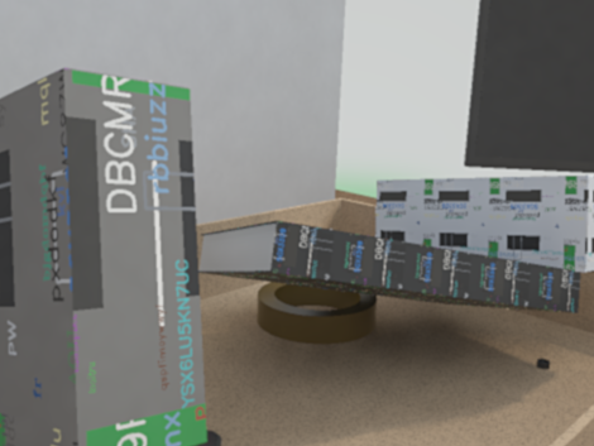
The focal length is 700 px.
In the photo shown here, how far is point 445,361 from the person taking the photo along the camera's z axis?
54.5cm

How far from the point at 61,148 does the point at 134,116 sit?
0.113ft

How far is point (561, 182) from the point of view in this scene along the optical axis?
20.08 inches

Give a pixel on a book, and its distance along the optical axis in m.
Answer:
[386,268], 0.439 m

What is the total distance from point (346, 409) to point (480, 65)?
0.407 meters

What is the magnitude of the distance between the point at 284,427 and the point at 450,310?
270 millimetres

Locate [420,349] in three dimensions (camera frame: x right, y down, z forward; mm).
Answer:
(100, 103, 567)

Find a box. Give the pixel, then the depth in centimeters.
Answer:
(68, 274), 28.1 centimeters

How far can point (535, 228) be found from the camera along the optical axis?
52.4 cm

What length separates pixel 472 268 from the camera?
1.528 ft

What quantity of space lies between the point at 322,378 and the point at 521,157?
0.359 meters

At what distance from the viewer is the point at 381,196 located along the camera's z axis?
0.626 m

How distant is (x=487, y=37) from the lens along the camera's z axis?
2.308 feet

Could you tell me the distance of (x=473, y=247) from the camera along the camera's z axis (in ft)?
1.840

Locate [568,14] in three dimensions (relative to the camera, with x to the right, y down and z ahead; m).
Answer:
(0.274, -0.211, 0.696)

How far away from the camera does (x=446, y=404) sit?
18.75 inches
